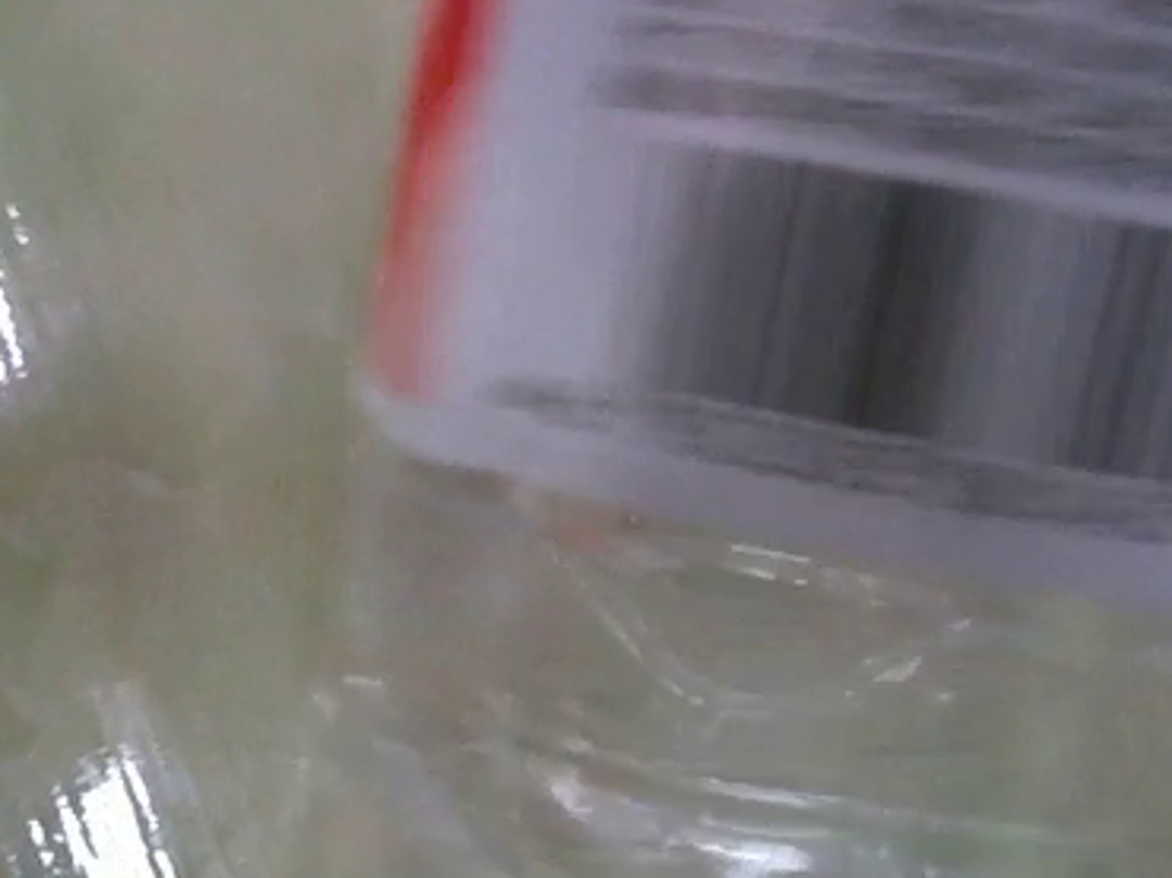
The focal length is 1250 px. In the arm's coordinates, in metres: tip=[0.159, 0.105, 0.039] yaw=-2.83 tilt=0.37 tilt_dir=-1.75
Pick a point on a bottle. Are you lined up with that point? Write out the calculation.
Bottle: pixel (701, 606)
Going straight down, the gripper lands at: (542, 661)
Error right in the image ≈ 0.016 m
Error up in the image ≈ 0.004 m
Image right, in the arm's axes = (cos(yaw), sin(yaw)) = (cos(-2.83), sin(-2.83)) = (-0.952, -0.307)
Image up, in the arm's axes = (-sin(yaw), cos(yaw)) = (0.307, -0.952)
Move = error right × image right + error up × image up = 0.016 × (-0.952, -0.307) + 0.004 × (0.307, -0.952) = (-0.014, -0.009) m
Target = tip + move = (0.159, 0.105) + (-0.014, -0.009) = (0.145, 0.096) m
Length of the move = √((-0.014)² + (-0.009)²) = 0.017 m
Lined up (within 0.02 m)? 0.017 < 0.02, so yes
